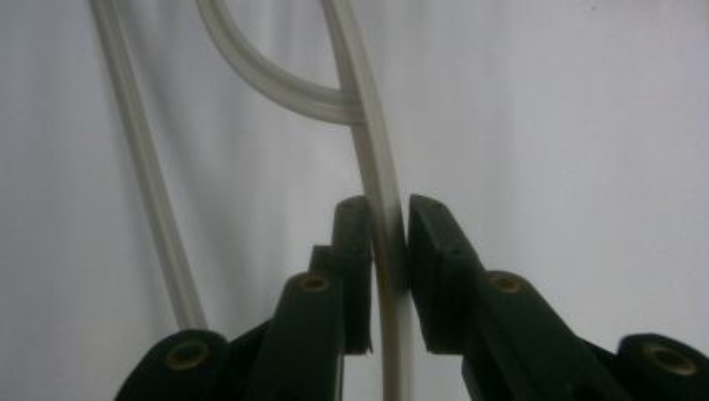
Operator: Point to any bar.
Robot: (368,126)
